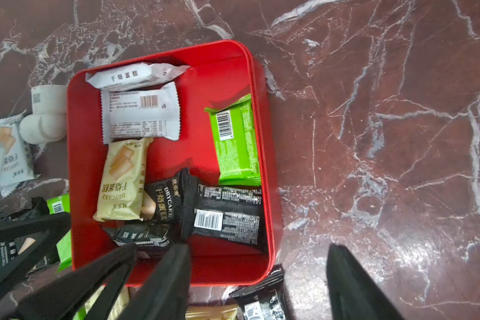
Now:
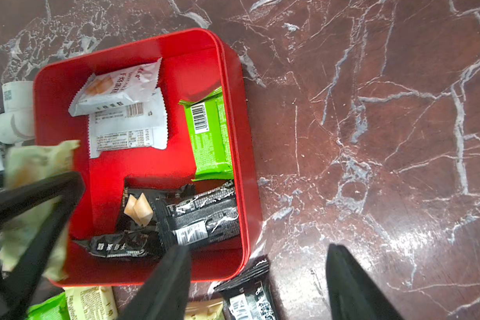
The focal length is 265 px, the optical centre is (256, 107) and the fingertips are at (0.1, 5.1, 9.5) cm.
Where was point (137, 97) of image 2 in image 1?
[162, 104]
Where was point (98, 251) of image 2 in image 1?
[124, 238]
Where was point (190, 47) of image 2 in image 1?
[216, 56]
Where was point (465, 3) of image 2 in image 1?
out of view
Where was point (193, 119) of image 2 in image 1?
[217, 126]
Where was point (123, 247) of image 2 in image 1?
[146, 236]
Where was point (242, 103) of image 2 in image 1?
[267, 113]
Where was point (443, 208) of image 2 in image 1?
[458, 226]
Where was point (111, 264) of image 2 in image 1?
[131, 261]
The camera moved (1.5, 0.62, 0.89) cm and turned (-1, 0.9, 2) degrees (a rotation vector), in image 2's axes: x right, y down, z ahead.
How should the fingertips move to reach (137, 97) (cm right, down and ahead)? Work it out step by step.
In image 1: (162, 104)
Lens distortion: small
Without the rotation = (162, 104) rotated by (1, -0.9, -2) degrees = (157, 103)
Parallax in x = 157 − 137 = 20 px
Pixels from centre = 157 − 256 = -99 px
Depth = (focal length × move right − pixels from centre × move ahead) ÷ parallax = (265 × 1.5 − (-99) × 0.89) ÷ 20 = (397.5 − (-88.11)) ÷ 20 = 485.61 ÷ 20 = 24.3 cm
Right of the camera = (x − centre x) × depth ÷ focal length = (137 − 256) × 24.3 ÷ 265 = -10.9 cm
Down from the camera = (y − centre y) × depth ÷ focal length = (97 − 107) × 24.3 ÷ 265 = -0.9 cm
Offset = (right, down, depth) − fingertips = (-10.9, -0.9, 24.3) − (0.1, 5.1, 9.5) = (-11.0, -6.0, 14.8) cm
Between the fingers? no
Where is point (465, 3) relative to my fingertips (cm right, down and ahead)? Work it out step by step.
In image 1: out of view, so can't triangulate
Estimated depth ≈ 22.7 cm
Right of the camera ≈ 18.0 cm
Down from the camera ≈ -8.3 cm
Offset = (right, down, depth) − fingertips = (18.0, -8.3, 22.7) − (0.1, 5.1, 9.5) = (17.9, -13.4, 13.2) cm
Between the fingers? no
